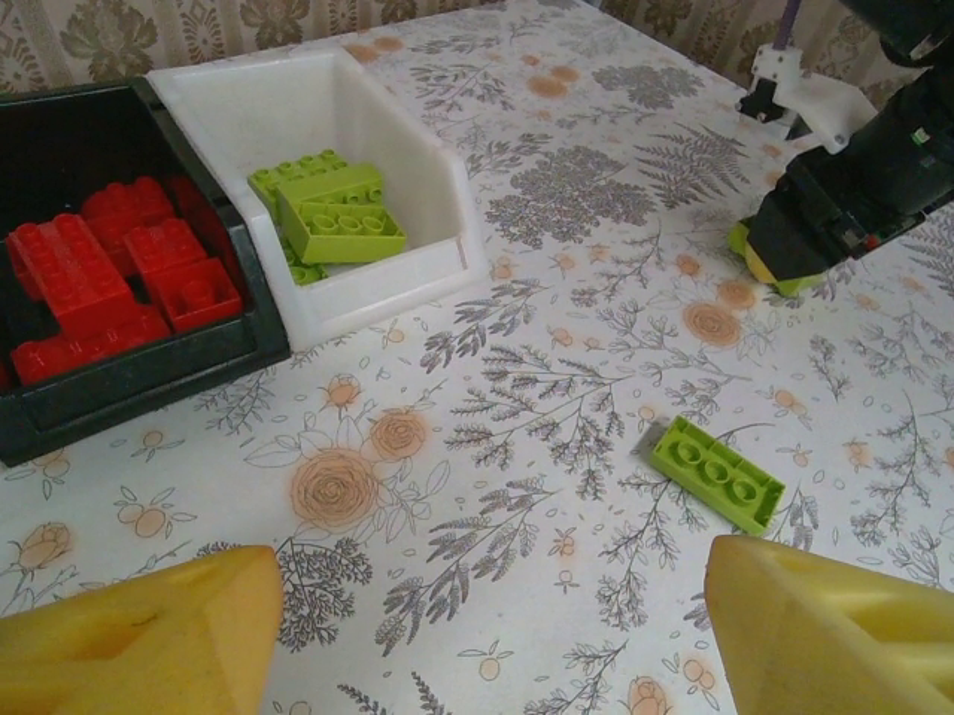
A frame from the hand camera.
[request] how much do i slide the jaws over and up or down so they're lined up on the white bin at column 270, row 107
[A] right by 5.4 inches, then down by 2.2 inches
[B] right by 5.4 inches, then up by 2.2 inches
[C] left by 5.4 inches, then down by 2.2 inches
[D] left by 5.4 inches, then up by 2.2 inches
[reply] [D]
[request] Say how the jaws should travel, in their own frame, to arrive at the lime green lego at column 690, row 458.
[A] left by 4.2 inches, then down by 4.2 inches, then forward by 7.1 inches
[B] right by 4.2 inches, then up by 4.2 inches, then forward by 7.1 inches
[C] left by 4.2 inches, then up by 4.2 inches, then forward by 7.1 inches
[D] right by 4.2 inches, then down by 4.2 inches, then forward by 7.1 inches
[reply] [D]
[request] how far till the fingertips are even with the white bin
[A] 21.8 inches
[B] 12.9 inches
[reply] [B]
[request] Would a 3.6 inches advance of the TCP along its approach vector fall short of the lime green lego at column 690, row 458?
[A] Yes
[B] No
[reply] [A]
